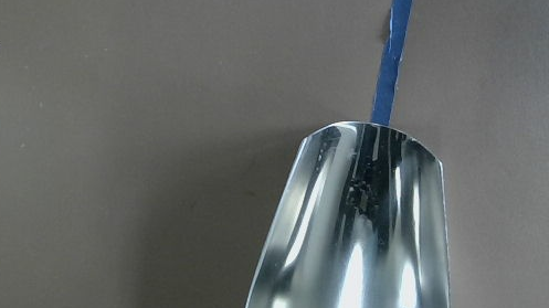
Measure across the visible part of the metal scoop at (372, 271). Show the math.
Real span: about 9.5 cm
Edges: (256, 271), (447, 271)
Span in pixels = 447 - 256 = 191 px
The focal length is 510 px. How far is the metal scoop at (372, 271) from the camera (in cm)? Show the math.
Depth = focal length * real span / span in pixels = 510 * 9.5 / 191 = 25.4 cm
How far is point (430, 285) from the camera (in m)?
0.25
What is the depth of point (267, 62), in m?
0.27
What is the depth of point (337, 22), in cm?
26.7
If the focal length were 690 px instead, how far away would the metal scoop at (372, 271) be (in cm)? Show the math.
Depth = focal length * real span / span in pixels = 690 * 9.5 / 191 = 34.3 cm
